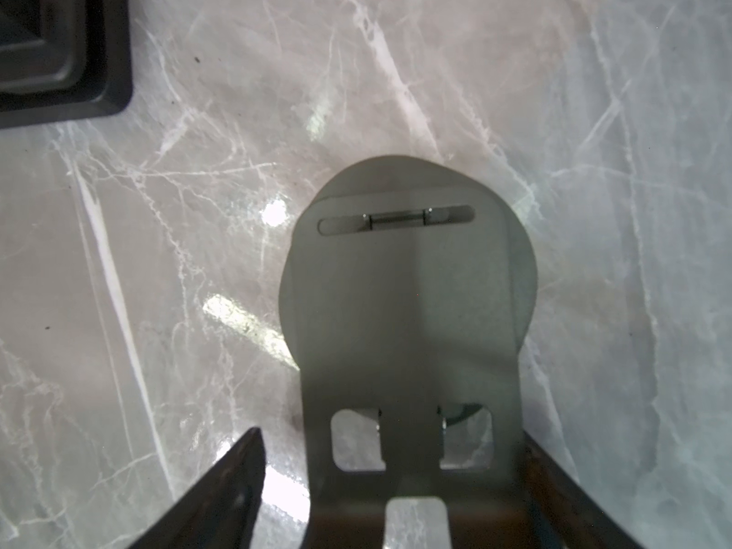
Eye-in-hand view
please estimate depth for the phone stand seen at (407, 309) Maybe 8.0 centimeters.
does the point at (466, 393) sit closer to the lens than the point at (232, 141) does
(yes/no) yes
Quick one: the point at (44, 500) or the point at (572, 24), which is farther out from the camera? The point at (44, 500).
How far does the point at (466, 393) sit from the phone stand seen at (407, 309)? Somewhere around 2.5 centimeters.
